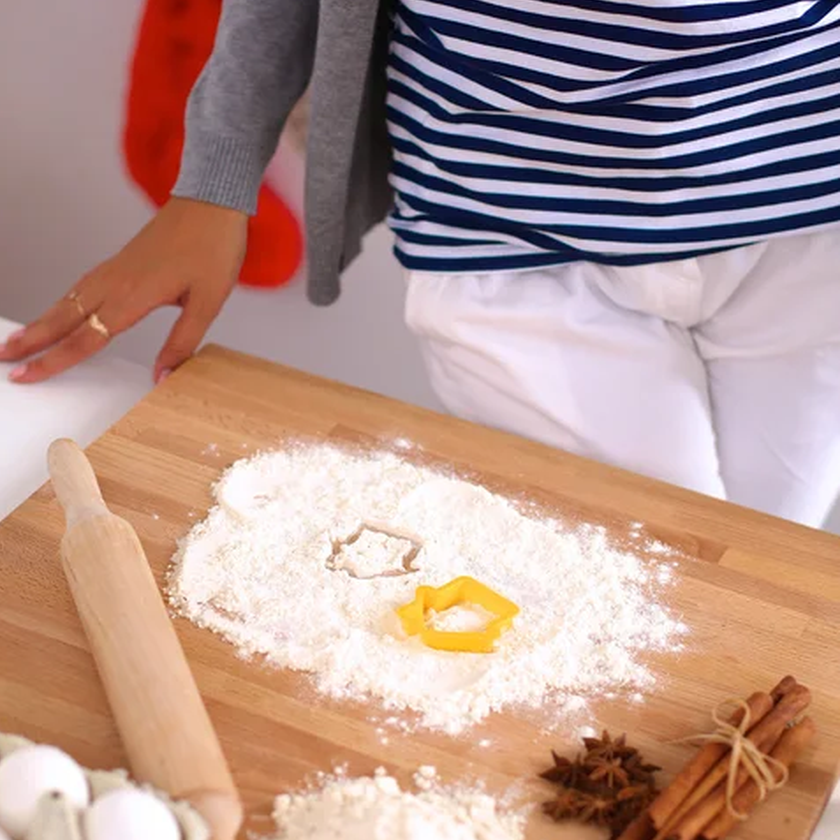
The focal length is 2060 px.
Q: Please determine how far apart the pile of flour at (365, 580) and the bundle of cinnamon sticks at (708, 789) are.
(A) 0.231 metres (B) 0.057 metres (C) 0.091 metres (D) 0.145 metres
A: A
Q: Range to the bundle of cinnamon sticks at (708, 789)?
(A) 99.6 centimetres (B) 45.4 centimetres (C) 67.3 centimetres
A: A
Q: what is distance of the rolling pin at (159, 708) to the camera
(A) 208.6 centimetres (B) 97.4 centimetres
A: B
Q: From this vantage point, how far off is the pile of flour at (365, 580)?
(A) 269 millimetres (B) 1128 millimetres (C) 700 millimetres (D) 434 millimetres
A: B
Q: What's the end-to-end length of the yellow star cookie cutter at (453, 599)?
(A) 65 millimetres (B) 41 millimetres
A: A
